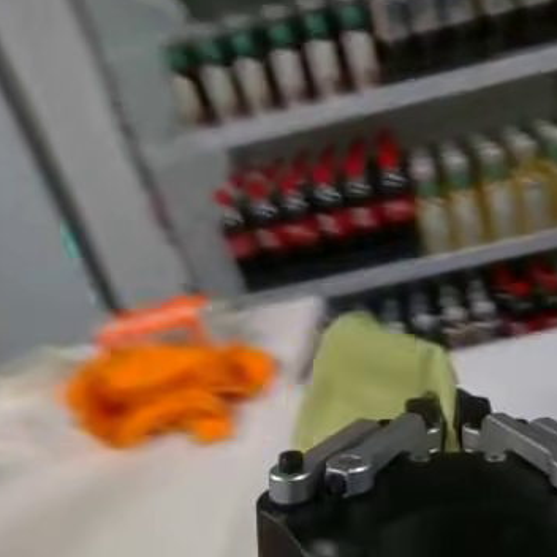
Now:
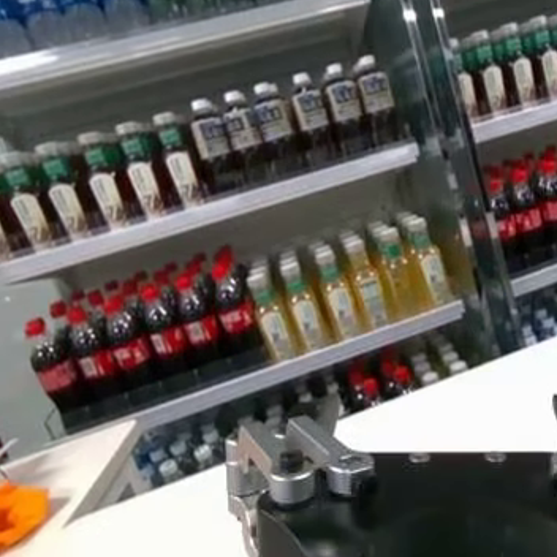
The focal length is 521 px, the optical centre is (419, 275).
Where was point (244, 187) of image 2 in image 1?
[422, 73]
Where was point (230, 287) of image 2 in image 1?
[393, 175]
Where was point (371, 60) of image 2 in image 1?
out of view
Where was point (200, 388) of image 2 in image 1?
[361, 269]
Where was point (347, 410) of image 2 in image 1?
[492, 307]
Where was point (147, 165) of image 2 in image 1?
[328, 44]
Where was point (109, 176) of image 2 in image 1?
[291, 53]
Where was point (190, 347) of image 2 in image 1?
[356, 230]
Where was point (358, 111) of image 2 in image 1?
out of view
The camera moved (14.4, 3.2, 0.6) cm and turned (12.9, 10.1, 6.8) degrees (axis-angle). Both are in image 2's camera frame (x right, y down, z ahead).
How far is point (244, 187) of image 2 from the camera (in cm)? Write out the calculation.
Same point in image 1: (422, 73)
Lens distortion: small
With the camera's turn undone = (422, 73) rotated by (-12.9, -10.1, -6.8) degrees = (315, 203)
Parallax in x = 315 - 244 = 71 px
Pixels from centre = 315 - 419 = -104 px
Depth = (focal length * move right - pixels from centre * move ahead) / parallax = (521 * 14.4 - (-104) * 0.6) / 71 = (7502.4 - (-62.4)) / 71 = 7564.8 / 71 = 106.5 cm
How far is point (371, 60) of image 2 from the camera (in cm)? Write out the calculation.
Same point in image 1: out of view, so can't triangulate
Estimated depth ≈ 108.9 cm
